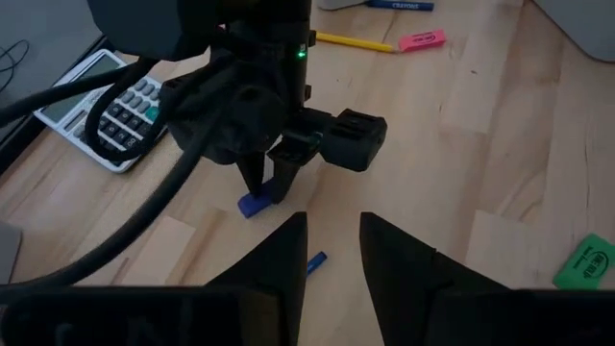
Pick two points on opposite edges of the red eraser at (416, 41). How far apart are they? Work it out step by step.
Physical span ≈ 5.2 cm
Endpoints: (398, 45), (445, 36)
Apparent span = √((445 − 398)² + (45 − 36)²) = 48 px
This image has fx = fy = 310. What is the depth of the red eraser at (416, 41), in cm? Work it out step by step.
Distance = focal length × physical span ÷ apparent span = 310 × 5.2 ÷ 48 = 33.6 cm
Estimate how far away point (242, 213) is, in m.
0.301
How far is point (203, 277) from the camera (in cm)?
27.9
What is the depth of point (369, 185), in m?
0.290
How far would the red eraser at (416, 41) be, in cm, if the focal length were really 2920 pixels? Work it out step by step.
Distance = focal length × physical span ÷ apparent span = 2920 × 5.2 ÷ 48 = 316.3 cm
